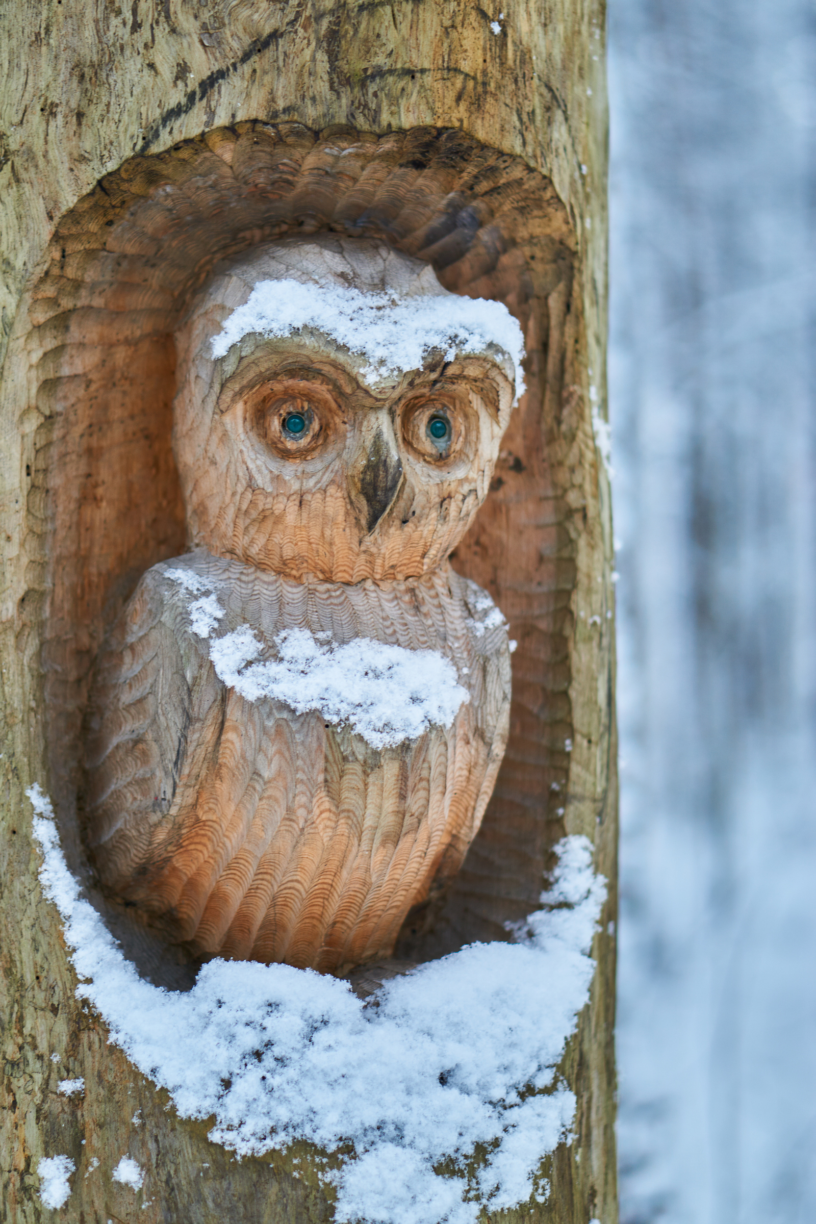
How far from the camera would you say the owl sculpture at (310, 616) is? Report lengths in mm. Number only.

570

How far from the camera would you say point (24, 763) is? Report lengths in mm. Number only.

543

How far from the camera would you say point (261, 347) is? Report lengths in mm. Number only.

548

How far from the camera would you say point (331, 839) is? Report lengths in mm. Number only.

544

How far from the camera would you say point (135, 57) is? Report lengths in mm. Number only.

545

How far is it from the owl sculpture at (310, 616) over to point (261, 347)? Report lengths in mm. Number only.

116

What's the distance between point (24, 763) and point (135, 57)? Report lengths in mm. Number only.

295

